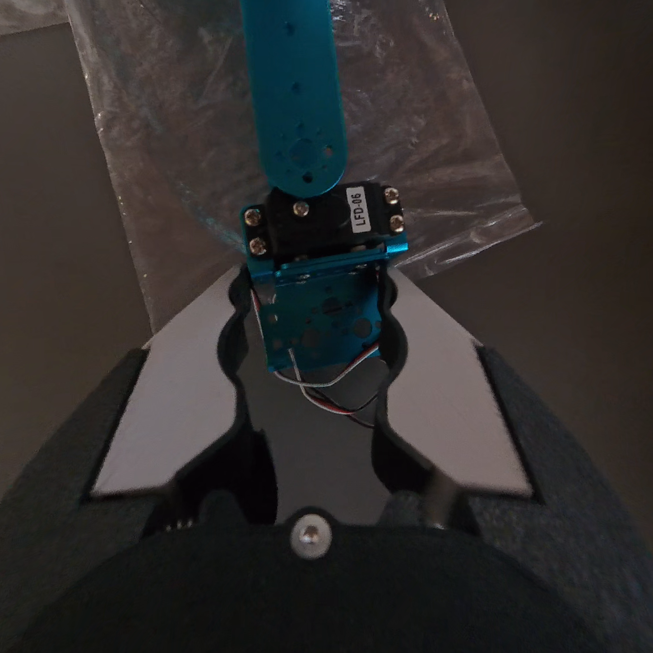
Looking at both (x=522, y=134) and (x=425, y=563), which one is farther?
(x=522, y=134)

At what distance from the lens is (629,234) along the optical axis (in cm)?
18.3

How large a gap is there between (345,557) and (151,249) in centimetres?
14.8

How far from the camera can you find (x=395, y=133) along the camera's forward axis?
6.74 inches

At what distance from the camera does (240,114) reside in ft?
0.54

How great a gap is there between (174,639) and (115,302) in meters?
0.14

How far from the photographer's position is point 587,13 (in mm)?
185

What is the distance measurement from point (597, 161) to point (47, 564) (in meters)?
0.25

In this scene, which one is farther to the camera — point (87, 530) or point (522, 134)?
point (522, 134)

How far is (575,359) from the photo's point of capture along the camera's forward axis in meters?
0.18

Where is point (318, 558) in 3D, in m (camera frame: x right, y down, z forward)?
(-0.001, 0.032, 0.054)

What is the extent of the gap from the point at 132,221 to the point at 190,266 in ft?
0.11

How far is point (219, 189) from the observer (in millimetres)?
161

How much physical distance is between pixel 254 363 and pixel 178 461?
0.310 ft

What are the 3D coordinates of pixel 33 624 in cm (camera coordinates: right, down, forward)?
(-3.7, 3.7, 4.8)

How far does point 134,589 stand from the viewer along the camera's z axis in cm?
4.8

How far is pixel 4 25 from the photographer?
152 millimetres

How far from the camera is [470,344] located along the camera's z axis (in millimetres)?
95

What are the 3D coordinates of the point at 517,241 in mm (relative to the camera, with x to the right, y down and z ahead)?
(92, -43, 176)
